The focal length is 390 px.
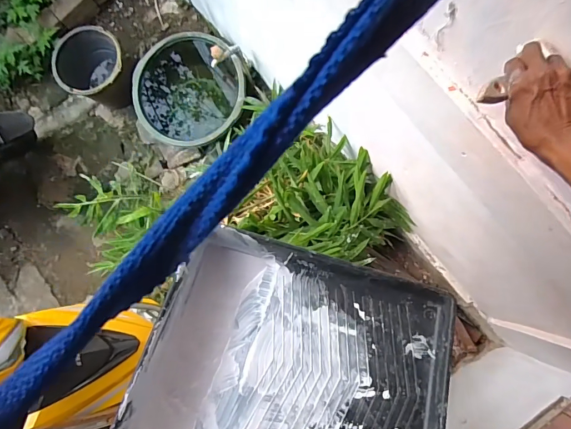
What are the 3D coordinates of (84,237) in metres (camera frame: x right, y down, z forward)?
(-1.173, 0.144, 2.325)

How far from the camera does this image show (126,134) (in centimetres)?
232.3

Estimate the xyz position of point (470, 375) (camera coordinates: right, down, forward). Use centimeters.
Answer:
(79.3, 69.1, 157.8)

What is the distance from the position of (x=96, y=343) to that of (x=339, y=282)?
1119mm

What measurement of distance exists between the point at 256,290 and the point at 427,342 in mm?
240

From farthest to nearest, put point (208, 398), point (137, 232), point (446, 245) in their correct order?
point (137, 232), point (446, 245), point (208, 398)

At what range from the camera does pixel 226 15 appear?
76.88 inches

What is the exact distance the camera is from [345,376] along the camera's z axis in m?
0.472

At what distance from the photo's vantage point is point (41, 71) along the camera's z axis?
7.932 feet

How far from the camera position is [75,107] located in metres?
2.400

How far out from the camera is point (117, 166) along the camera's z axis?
227.1cm

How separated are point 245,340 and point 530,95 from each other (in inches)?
16.69

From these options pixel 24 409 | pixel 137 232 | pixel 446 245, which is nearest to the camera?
pixel 24 409

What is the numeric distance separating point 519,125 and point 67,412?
153.5 centimetres

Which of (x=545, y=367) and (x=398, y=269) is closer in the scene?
(x=545, y=367)

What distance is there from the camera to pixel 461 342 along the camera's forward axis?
1.743m

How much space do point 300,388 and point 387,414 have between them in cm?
11.1

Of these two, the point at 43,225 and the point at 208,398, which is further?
the point at 43,225

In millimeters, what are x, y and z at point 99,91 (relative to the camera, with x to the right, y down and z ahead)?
(-984, -644, 2190)

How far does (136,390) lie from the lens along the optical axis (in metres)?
0.418

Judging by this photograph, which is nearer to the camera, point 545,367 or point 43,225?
point 545,367

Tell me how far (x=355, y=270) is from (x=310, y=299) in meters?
0.072

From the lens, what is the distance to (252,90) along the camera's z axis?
204.8 centimetres
